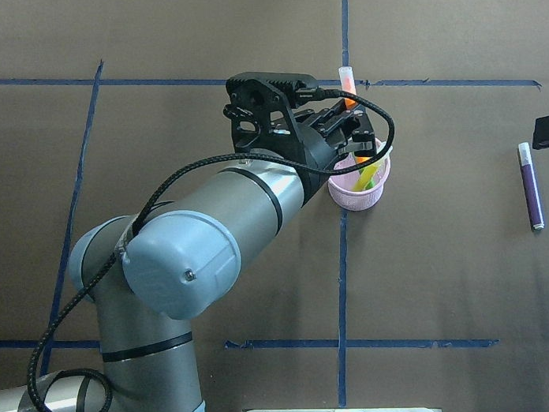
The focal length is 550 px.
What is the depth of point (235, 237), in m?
0.42
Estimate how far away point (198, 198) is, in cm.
42.6
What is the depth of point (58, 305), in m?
0.77
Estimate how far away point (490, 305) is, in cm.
77.7
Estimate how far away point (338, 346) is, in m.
0.76
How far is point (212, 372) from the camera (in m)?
0.74
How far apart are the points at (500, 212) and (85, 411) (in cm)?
58.5
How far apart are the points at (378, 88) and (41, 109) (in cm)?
53.9
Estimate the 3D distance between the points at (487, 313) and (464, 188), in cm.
18.4
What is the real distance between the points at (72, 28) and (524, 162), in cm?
77.5
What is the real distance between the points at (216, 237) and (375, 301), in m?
0.42
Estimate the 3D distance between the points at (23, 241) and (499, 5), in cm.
83.6
